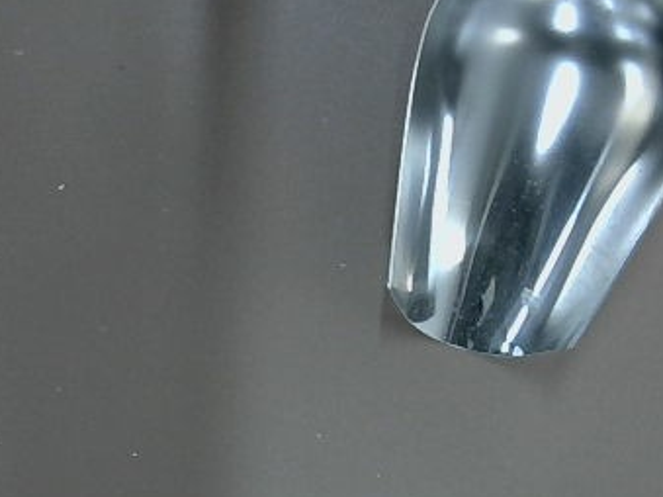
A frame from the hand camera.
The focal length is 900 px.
<question>I'd like the distance from the camera to the spot at x=175, y=161. In cm, please. Tell me briefly.</question>
<answer>Depth: 33.8 centimeters.</answer>
<question>Is a shiny steel scoop in the frame?</question>
<answer>Yep</answer>
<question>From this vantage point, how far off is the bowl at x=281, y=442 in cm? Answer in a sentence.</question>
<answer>I don't see any bowl in this image.</answer>
